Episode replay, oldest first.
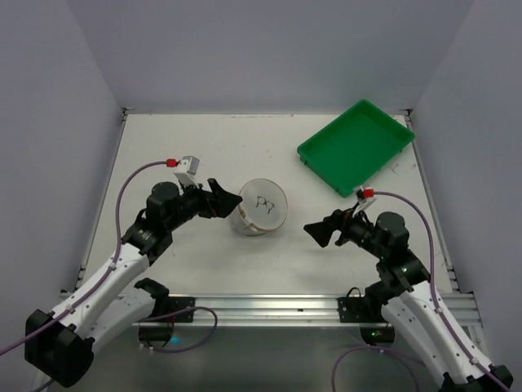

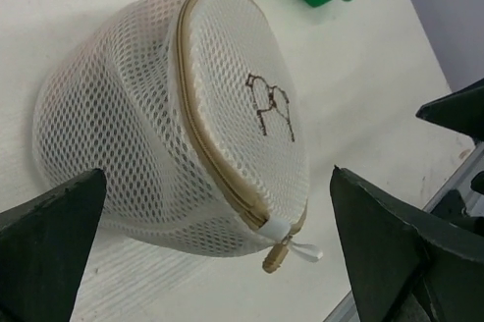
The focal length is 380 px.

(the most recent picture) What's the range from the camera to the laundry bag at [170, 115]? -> 7.4 in
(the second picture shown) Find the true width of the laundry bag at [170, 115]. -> 7.1 in
